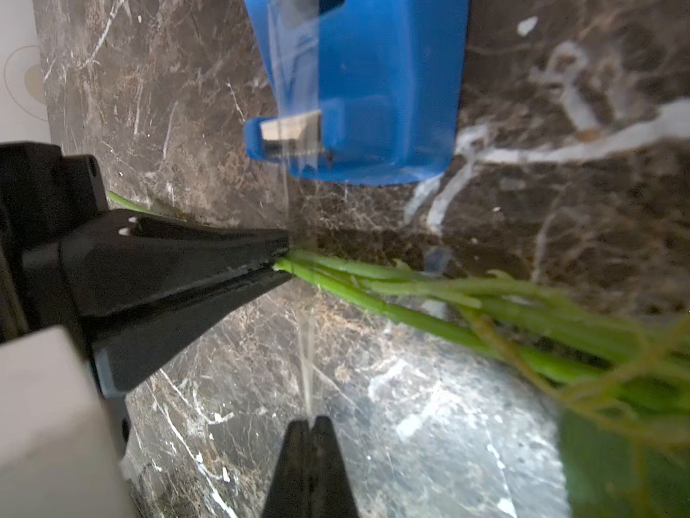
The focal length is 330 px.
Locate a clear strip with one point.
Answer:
(294, 69)

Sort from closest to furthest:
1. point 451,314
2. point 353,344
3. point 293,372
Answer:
point 451,314 → point 353,344 → point 293,372

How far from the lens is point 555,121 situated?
0.09m

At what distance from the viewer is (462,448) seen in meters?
0.12

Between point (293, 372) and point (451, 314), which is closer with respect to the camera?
point (451, 314)

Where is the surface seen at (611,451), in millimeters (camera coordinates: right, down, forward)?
(61, 41, 85)

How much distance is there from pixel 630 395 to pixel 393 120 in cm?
7.7

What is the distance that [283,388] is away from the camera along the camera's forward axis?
17.4cm

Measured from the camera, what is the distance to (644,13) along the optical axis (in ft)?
0.25

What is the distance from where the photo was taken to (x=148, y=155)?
237 mm

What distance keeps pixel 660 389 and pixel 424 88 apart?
80 mm

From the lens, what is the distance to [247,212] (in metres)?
0.17

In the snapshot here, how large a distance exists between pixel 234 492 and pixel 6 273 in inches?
8.04

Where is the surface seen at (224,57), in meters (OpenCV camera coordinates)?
(-0.062, -0.097, 0.162)

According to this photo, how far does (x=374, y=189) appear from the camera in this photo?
0.398 ft

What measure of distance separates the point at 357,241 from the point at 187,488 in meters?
0.28

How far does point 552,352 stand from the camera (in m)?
0.09

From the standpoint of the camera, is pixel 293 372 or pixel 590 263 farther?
pixel 293 372
